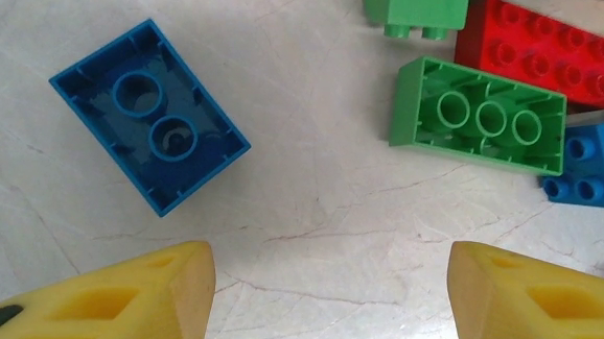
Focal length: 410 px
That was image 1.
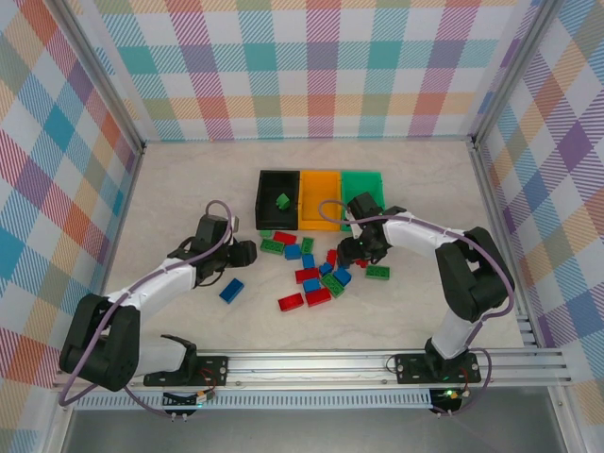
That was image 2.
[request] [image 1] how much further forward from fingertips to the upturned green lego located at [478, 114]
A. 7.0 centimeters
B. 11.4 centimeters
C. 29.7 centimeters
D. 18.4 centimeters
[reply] A. 7.0 centimeters
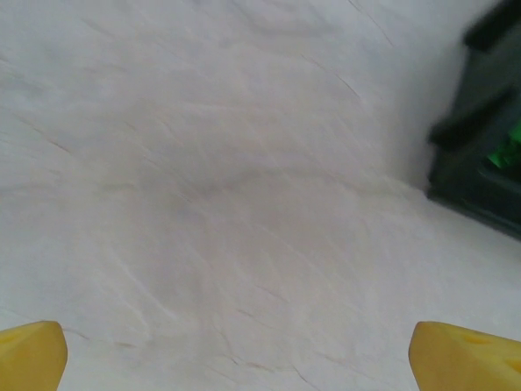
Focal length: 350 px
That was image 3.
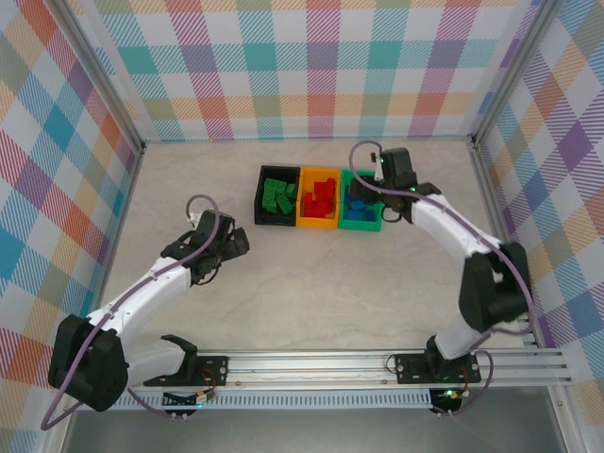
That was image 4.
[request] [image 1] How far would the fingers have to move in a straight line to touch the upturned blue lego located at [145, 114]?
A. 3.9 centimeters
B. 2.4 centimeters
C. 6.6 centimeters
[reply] C. 6.6 centimeters
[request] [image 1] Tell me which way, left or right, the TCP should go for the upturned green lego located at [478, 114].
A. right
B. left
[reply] A. right
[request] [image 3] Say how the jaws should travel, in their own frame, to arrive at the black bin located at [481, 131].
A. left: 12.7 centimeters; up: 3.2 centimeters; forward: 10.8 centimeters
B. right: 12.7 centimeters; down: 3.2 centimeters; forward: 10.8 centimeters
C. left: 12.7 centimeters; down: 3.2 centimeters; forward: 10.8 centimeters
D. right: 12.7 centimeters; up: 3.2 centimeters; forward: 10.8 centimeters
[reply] D. right: 12.7 centimeters; up: 3.2 centimeters; forward: 10.8 centimeters
